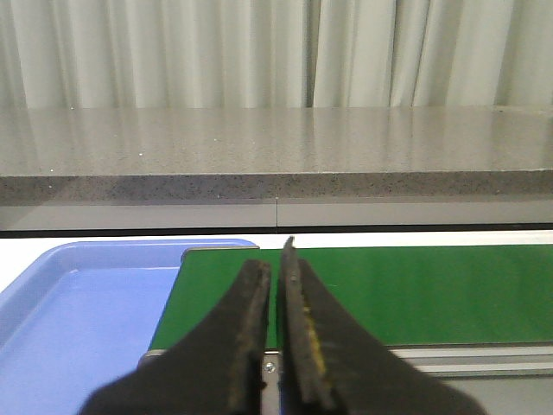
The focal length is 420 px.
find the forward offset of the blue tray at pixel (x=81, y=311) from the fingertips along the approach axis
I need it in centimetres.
28.3 centimetres.
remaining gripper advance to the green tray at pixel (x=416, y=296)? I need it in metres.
0.206 metres.
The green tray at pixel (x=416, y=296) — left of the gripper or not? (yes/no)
No.
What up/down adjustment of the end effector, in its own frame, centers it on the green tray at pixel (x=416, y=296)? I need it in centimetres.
Down 13.7 centimetres.
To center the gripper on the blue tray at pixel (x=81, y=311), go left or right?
Left.
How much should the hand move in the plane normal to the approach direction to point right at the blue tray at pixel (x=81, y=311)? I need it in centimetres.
Left 20.1 centimetres; down 20.6 centimetres.
